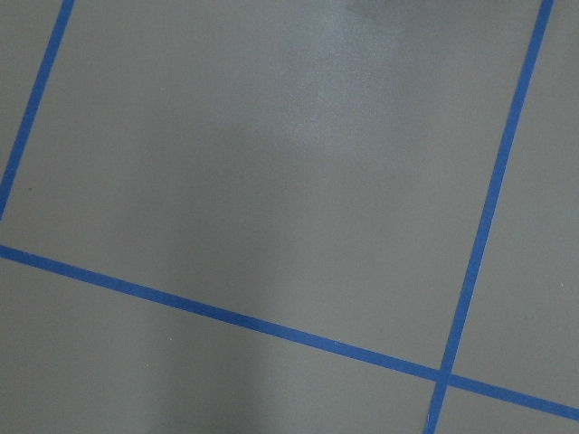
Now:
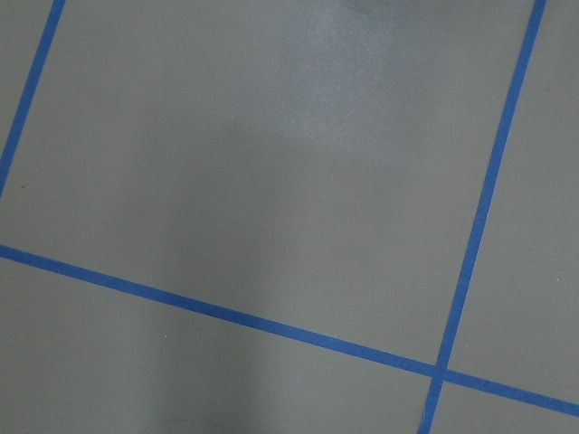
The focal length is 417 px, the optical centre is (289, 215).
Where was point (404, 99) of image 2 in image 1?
[410, 104]
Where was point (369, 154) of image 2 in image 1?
[375, 158]
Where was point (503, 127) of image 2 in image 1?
[508, 133]
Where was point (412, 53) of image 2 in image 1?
[417, 58]
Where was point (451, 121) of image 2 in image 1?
[457, 126]
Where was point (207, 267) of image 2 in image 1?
[212, 270]
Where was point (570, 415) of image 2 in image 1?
[574, 420]
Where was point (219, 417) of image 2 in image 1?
[223, 420]
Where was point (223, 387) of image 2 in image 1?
[227, 390]
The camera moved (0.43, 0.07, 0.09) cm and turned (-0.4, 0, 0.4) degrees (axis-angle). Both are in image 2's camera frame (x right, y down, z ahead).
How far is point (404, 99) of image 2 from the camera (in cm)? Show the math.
In image 1: (410, 104)
Lens distortion: small
Without the rotation = (410, 104) rotated by (0.4, 0, -0.4) degrees = (409, 100)
Shift in x = 409 - 404 = 5 px, too small to triangulate
Estimated depth ≈ 36.0 cm
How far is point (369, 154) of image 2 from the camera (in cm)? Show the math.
In image 1: (375, 158)
Lens distortion: small
Without the rotation = (375, 158) rotated by (0.4, 0, -0.4) degrees = (375, 154)
Shift in x = 375 - 369 = 6 px, too small to triangulate
Estimated depth ≈ 35.8 cm
